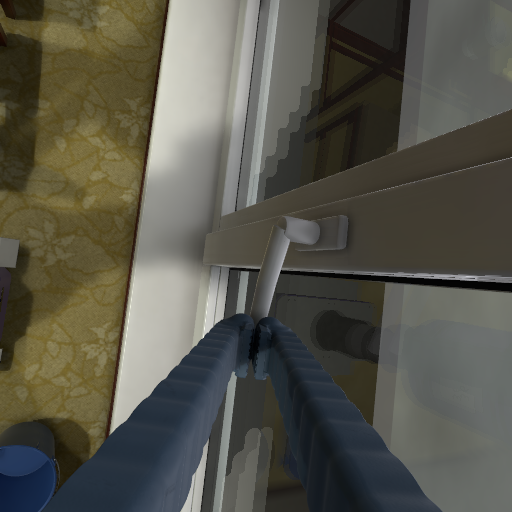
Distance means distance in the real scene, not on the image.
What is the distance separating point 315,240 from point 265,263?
0.048 meters

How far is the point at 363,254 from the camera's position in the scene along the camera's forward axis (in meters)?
0.254

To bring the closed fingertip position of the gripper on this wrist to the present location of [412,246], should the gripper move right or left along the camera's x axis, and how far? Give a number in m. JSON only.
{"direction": "right", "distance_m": 0.102}

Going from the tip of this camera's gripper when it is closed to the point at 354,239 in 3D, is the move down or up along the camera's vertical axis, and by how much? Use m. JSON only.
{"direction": "up", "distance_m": 0.090}

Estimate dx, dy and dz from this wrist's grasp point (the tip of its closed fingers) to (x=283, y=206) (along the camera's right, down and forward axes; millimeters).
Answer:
(38, -140, 137)

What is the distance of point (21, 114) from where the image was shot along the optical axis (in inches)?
51.72

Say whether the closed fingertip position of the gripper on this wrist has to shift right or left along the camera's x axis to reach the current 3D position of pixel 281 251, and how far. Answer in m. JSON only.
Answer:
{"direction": "right", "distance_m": 0.024}

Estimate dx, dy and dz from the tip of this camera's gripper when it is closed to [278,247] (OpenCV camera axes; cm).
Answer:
(2.1, -8.4, -1.1)

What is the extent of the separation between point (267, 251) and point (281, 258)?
0.013 m

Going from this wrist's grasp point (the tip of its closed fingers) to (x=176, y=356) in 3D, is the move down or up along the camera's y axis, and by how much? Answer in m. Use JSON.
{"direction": "down", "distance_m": 0.127}

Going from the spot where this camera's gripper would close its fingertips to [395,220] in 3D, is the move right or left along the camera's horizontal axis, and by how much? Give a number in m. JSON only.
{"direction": "right", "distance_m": 0.098}

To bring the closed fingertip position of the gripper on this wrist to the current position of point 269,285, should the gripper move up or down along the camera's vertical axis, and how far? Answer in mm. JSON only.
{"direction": "up", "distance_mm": 51}

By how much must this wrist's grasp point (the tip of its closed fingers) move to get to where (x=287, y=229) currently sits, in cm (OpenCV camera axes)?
(2.8, -9.9, -1.6)

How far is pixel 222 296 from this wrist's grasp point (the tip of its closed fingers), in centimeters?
33.0

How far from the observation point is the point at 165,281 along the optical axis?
674 mm

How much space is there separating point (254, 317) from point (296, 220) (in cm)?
9.4

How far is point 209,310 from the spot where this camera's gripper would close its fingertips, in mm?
326

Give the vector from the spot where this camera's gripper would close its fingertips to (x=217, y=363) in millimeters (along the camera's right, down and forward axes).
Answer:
(-18, -21, -117)

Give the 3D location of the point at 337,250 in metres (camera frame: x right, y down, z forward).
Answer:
(0.069, -0.005, 0.283)

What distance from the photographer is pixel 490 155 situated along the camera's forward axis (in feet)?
0.653
